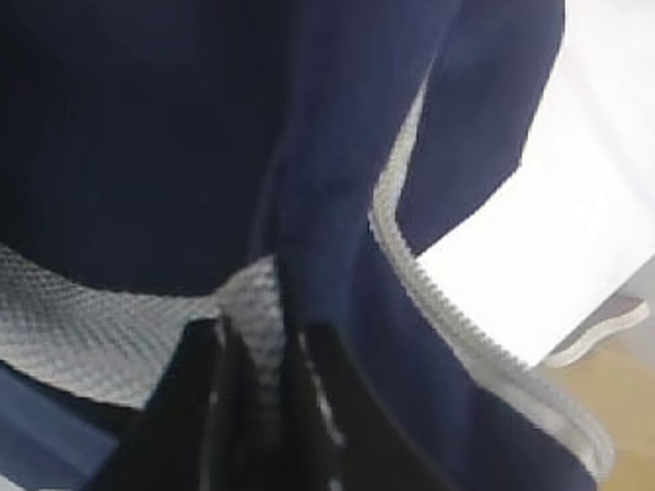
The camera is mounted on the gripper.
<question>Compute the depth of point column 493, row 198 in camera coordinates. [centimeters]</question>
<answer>Around 41.0 centimeters.</answer>
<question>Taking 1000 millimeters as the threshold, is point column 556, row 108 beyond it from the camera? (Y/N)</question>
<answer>N.</answer>
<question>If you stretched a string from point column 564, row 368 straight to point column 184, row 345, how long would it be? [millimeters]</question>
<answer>Around 1653 millimeters.</answer>
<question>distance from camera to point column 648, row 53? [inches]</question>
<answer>Around 18.6 inches.</answer>
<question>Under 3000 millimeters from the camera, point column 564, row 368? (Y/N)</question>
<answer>Y.</answer>
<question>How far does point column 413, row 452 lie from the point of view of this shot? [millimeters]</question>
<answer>Around 90 millimeters.</answer>
